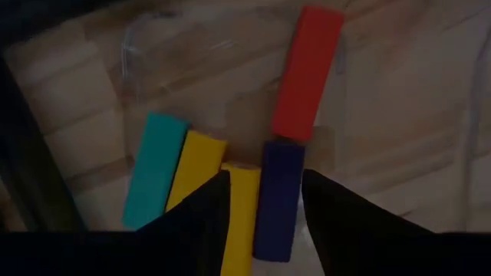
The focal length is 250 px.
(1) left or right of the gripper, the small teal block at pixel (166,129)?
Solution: Left
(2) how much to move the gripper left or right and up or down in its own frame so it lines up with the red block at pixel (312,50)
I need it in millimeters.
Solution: 27 mm right, 55 mm up
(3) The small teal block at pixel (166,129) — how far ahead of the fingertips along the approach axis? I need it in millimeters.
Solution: 46 mm
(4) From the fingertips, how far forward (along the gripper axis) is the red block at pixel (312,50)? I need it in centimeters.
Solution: 5 cm
